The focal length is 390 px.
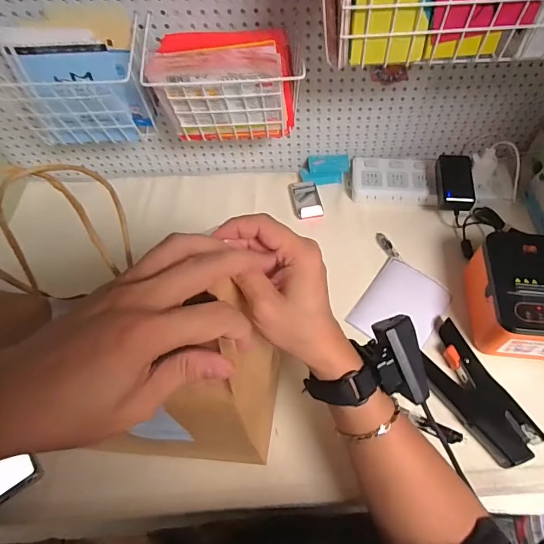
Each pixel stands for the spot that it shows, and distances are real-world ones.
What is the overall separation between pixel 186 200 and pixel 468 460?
0.55 m

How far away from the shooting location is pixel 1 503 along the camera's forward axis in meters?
0.47

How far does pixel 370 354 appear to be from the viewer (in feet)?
1.05

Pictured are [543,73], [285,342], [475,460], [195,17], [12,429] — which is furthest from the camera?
[543,73]

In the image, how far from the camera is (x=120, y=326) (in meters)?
0.20

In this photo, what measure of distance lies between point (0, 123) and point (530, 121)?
0.83 meters

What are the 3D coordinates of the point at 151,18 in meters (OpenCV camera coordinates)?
(-0.144, -0.307, 0.482)

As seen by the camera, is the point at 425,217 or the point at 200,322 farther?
the point at 425,217

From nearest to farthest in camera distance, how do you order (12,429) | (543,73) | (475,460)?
(12,429), (475,460), (543,73)

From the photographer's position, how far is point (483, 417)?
43.6cm

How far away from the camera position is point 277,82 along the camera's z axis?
1.469 feet

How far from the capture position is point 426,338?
50.7cm

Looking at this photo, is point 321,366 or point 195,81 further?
point 195,81

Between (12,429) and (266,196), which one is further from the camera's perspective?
(266,196)

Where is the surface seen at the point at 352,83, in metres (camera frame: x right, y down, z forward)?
(0.118, -0.275, 0.553)

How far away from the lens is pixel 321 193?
25.48 inches

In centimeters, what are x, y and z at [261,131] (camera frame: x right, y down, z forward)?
(-1.2, -19.2, 53.5)

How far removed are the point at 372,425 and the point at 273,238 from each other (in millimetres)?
171

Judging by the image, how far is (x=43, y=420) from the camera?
201mm

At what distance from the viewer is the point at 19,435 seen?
202 mm

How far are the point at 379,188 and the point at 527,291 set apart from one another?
0.28 metres

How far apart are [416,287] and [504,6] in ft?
1.10

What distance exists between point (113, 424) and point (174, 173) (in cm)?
56.7
